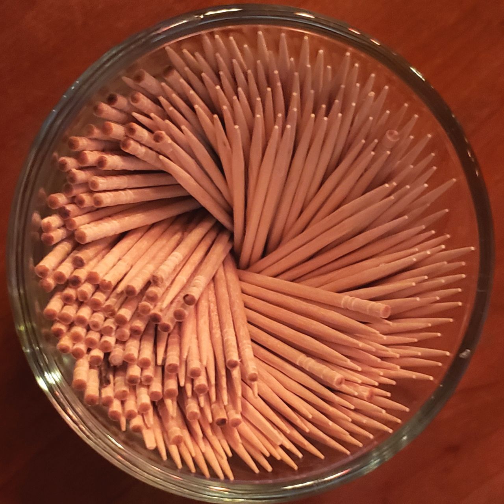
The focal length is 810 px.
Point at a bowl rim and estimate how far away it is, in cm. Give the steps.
Position in the image: (81, 99)
Edge pixels: (229, 7), (268, 501)
Size in pixels = √((268 - 229)² + (501 - 7)²) = 496 px
True size ≈ 7.7 cm
Distance from the camera = focal length × true size / size in pixels = 810 × 7.7 / 496 = 12.6 cm
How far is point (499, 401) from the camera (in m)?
0.149
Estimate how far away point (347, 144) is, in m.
0.126
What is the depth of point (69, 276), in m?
0.116
